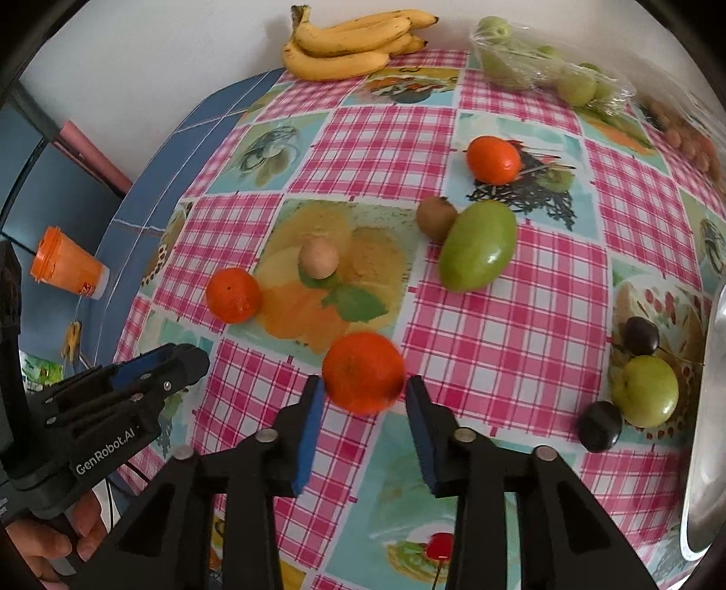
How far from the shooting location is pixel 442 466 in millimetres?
64

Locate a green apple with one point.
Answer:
(650, 390)

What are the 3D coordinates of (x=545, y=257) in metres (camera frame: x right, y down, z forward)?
(0.112, -0.033, 0.140)

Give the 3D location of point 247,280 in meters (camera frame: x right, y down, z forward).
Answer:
(-0.072, -0.020, 0.166)

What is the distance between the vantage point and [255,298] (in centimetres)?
16.9

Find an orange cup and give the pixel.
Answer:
(68,268)

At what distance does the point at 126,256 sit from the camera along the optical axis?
10.98 inches

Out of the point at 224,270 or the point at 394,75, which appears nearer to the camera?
the point at 224,270

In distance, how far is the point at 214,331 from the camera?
18.6cm

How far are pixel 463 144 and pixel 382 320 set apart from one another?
0.157 meters

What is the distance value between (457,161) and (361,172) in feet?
0.245

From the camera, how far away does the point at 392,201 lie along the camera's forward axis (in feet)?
0.591

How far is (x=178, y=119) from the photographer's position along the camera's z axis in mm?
479

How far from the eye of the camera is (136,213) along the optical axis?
31.3 centimetres

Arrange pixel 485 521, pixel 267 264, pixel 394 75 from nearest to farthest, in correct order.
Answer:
1. pixel 485 521
2. pixel 267 264
3. pixel 394 75

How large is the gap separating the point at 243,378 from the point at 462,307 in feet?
0.468

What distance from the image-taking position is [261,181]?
226mm

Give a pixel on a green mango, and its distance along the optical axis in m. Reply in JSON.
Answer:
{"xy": [478, 245], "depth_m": 0.123}

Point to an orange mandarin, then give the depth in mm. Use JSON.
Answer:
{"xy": [364, 371], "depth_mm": 108}

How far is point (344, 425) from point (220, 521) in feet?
0.403

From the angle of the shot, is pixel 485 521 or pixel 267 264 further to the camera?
pixel 267 264
